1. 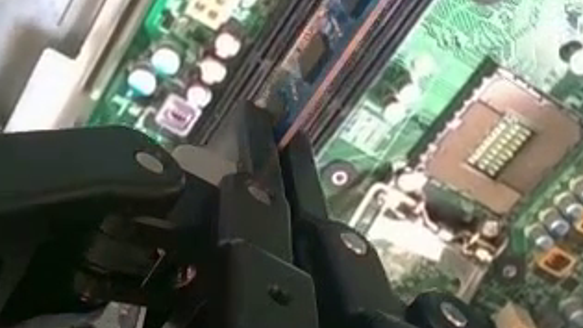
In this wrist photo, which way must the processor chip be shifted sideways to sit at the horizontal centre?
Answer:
left
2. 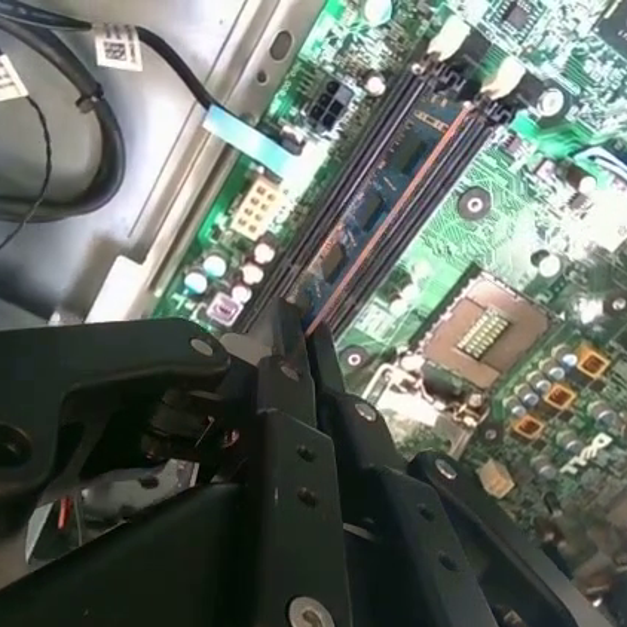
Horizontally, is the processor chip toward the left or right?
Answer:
right
